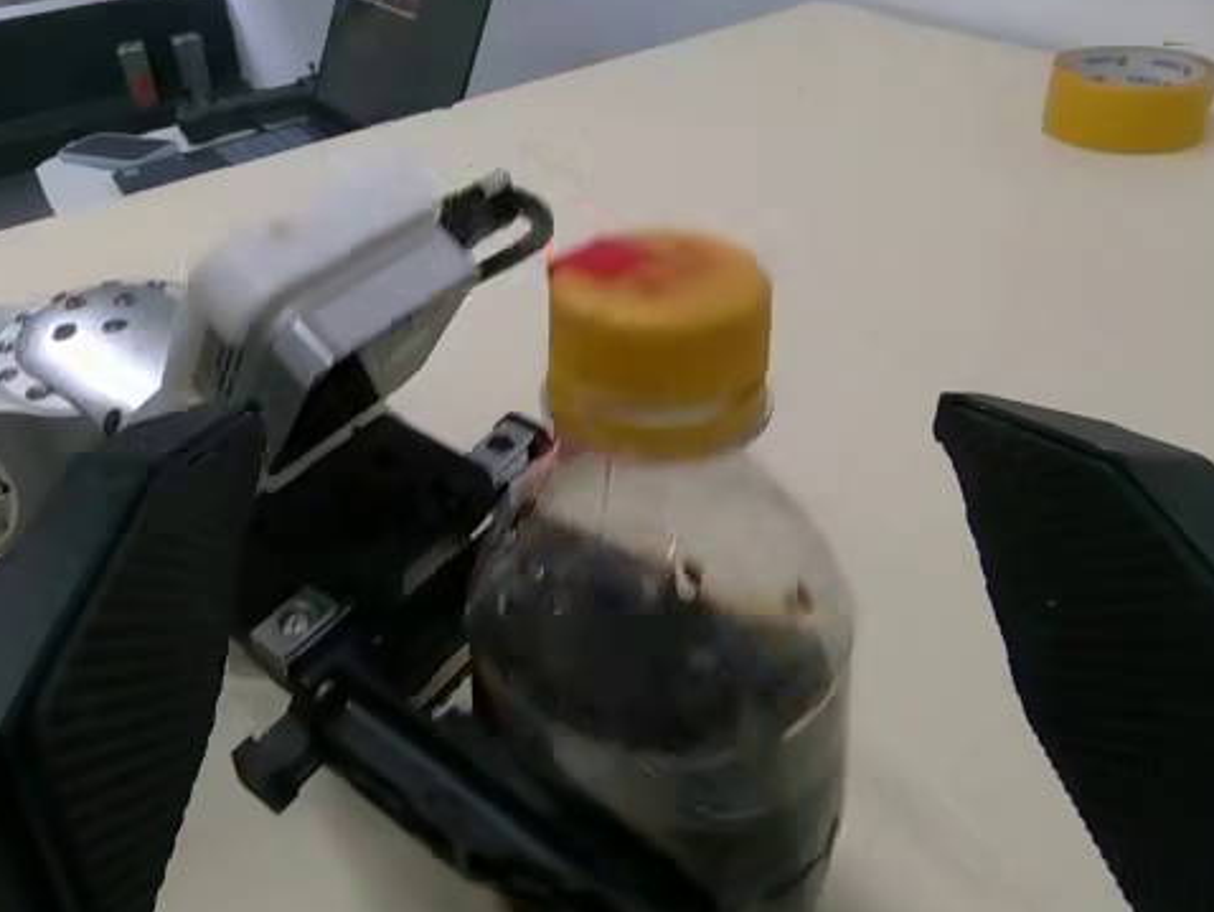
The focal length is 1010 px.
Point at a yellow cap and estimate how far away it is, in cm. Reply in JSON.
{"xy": [661, 316], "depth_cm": 12.1}
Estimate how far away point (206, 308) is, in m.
0.149
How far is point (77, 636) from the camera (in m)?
0.062
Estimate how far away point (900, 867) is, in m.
0.235
